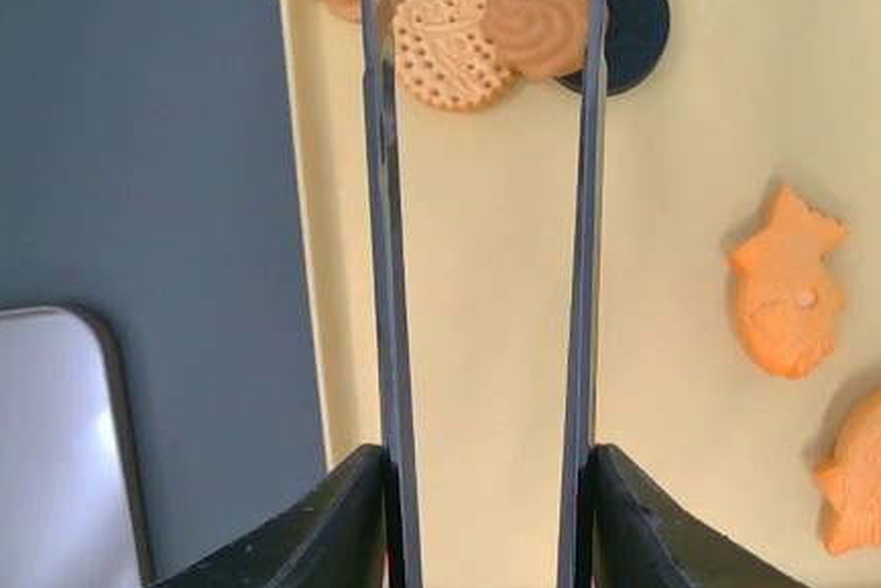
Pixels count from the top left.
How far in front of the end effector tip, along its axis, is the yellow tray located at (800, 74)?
approximately 16.7 centimetres
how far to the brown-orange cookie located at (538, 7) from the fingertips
approximately 17.7 centimetres
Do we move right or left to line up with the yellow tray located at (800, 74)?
right
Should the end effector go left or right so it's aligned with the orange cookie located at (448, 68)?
left
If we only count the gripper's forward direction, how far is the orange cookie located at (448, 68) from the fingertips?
approximately 17.3 centimetres
